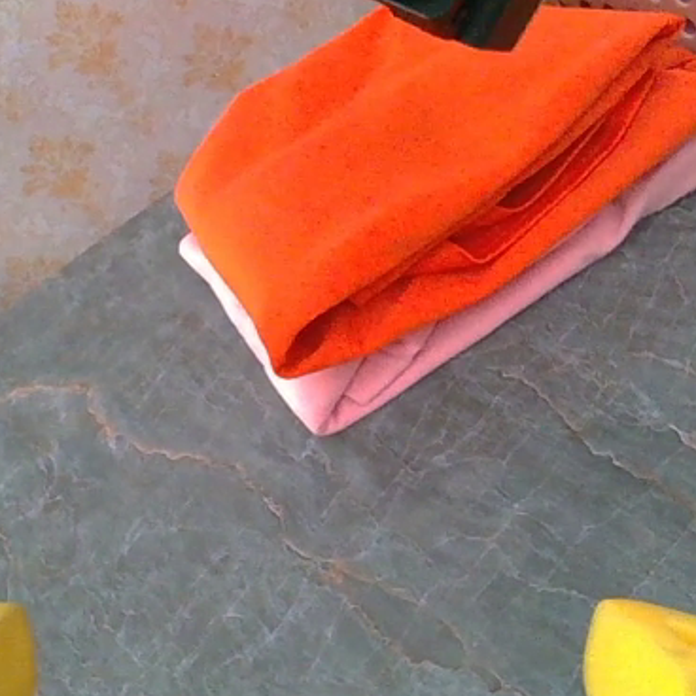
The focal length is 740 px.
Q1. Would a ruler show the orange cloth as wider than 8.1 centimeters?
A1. Yes.

